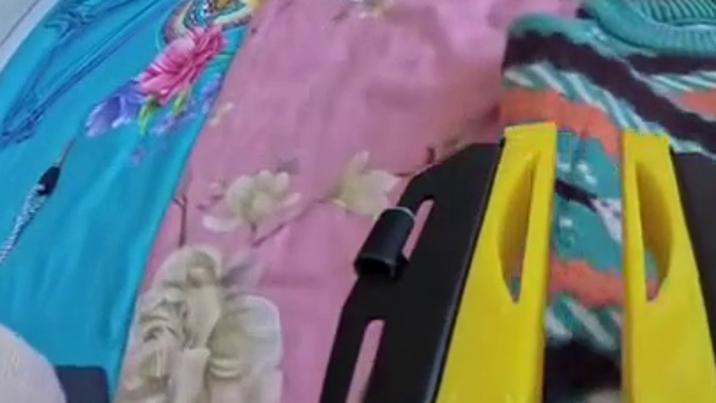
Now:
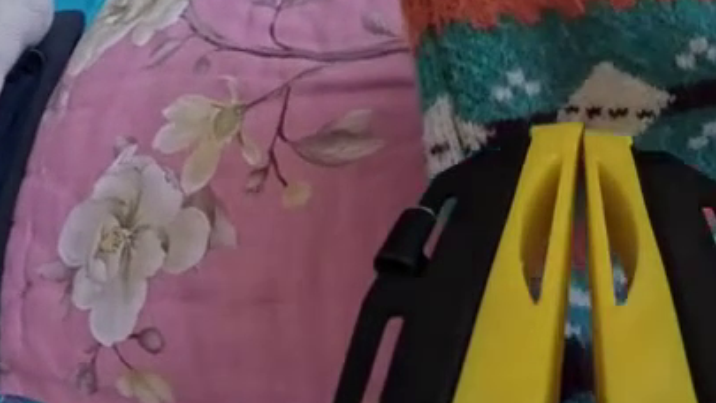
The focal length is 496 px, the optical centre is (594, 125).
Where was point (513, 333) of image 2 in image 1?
moved
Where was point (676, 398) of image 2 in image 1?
moved
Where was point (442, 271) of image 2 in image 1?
on the gripper
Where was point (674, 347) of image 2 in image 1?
moved
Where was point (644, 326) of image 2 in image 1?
moved
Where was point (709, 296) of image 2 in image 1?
on the gripper
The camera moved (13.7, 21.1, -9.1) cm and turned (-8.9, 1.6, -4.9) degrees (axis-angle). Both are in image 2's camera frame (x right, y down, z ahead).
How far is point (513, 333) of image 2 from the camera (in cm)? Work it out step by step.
Match in image 1: it moved, so can't triangulate
Depth ~ 7.3 cm
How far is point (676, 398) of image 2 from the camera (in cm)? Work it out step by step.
Match in image 1: it moved, so can't triangulate
Depth ~ 6.4 cm
